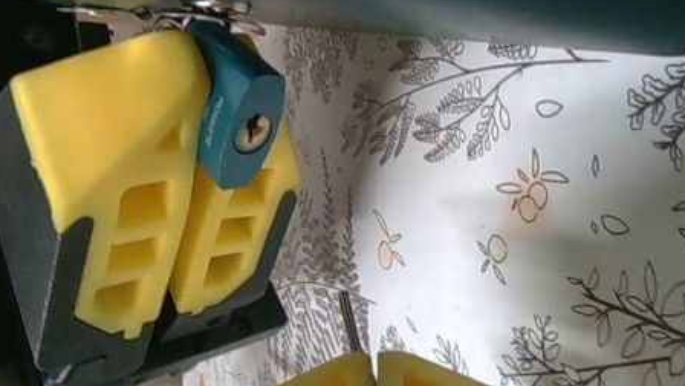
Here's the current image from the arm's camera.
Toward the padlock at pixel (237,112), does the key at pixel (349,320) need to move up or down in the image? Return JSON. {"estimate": "up"}
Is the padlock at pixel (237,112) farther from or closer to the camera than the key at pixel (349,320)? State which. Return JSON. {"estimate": "closer"}
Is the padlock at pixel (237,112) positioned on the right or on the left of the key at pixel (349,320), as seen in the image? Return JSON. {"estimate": "left"}
